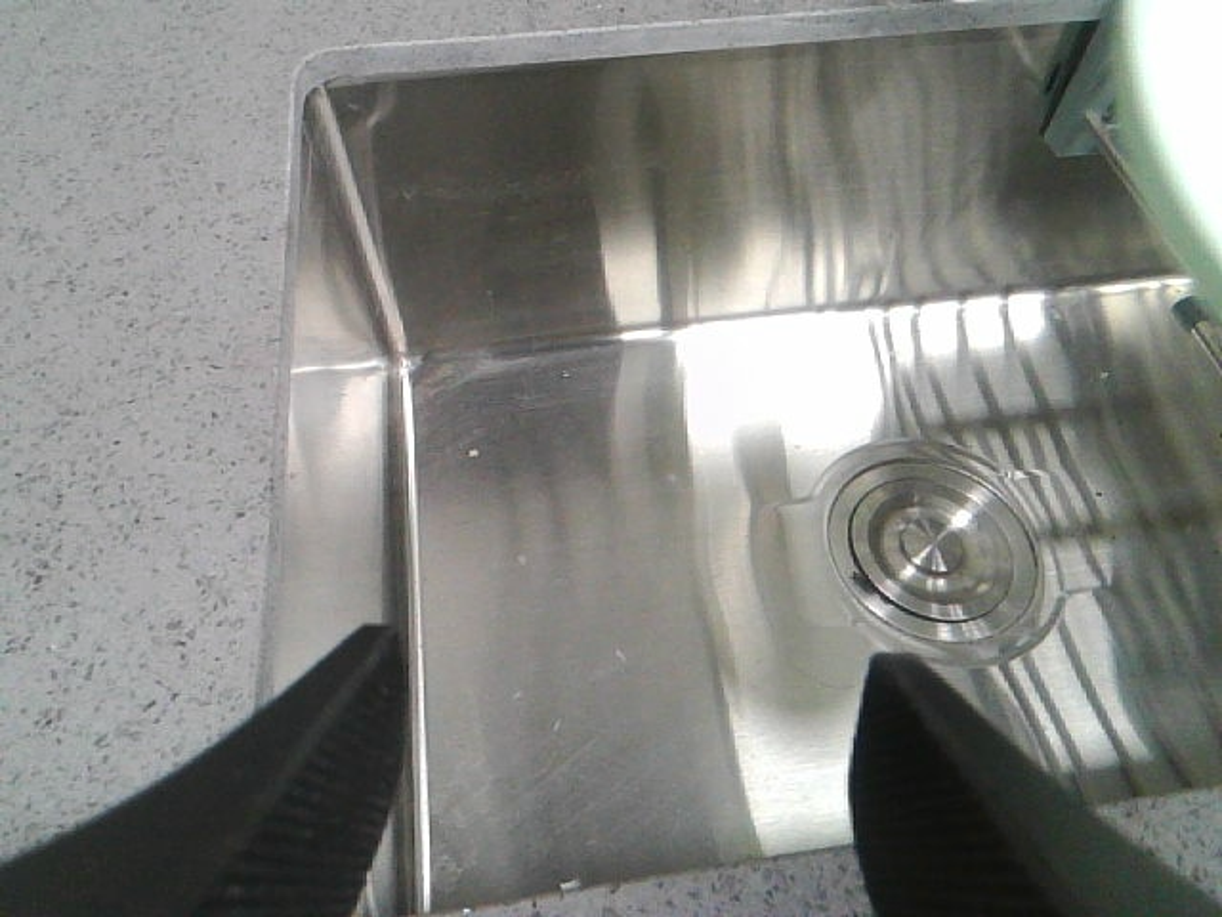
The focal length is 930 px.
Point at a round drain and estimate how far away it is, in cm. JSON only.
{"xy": [930, 543], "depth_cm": 50.6}
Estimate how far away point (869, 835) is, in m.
0.104
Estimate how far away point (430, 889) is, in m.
0.404
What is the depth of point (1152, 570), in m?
0.502
